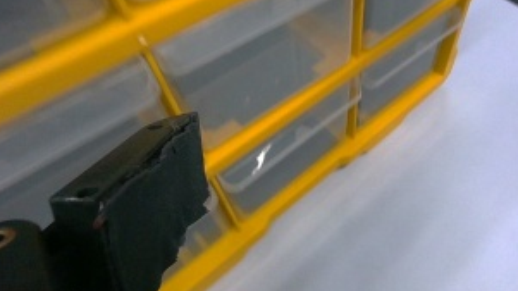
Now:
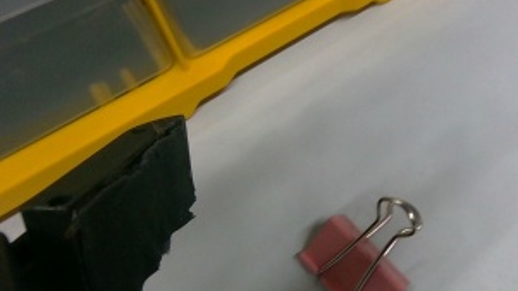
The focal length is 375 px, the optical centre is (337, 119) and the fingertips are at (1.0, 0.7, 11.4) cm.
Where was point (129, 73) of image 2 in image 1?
[202, 238]
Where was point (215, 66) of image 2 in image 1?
[260, 225]
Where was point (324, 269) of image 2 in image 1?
out of view
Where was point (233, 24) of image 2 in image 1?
[269, 194]
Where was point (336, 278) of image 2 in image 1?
out of view
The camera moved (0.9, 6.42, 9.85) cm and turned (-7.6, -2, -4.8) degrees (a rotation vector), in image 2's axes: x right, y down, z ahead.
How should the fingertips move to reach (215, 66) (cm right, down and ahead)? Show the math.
In image 1: (260, 225)
Lens distortion: small
Corrected for the turn = (260, 225) rotated by (7.6, 2, 4.8) degrees = (269, 166)
Parallax in y = 166 - 66 = 100 px
Pixels from centre = 166 - 119 = 47 px
Depth = (focal length × move down - pixels from centre × move ahead) / parallax = (375 × 6.42 - 47 × 9.85) / 100 = (2407.5 - 462.95) / 100 = 1944.55 / 100 = 19.4 cm
Right of the camera = (x - centre x) × depth / focal length = (215 - 337) × 19.4 / 375 = -6.3 cm
Down from the camera = (y - centre y) × depth / focal length = (66 - 119) × 19.4 / 375 = -2.7 cm
From the fingertips = (right, down, depth) - fingertips = (-6.3, -2.7, 19.4) - (1.0, 0.7, 11.4) = (-7.3, -3.4, 8.0) cm
Between the fingers? no
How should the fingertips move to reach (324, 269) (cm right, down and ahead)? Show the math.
In image 1: out of view, so can't triangulate
Depth ≈ 15.8 cm
Right of the camera = (x - centre x) × depth / focal length = (324 - 337) × 15.8 / 375 = -0.5 cm
Down from the camera = (y - centre y) × depth / focal length = (269 - 119) × 15.8 / 375 = 6.3 cm
From the fingertips = (right, down, depth) - fingertips = (-0.5, 6.3, 15.8) - (1.0, 0.7, 11.4) = (-1.5, 5.6, 4.4) cm
Between the fingers? no
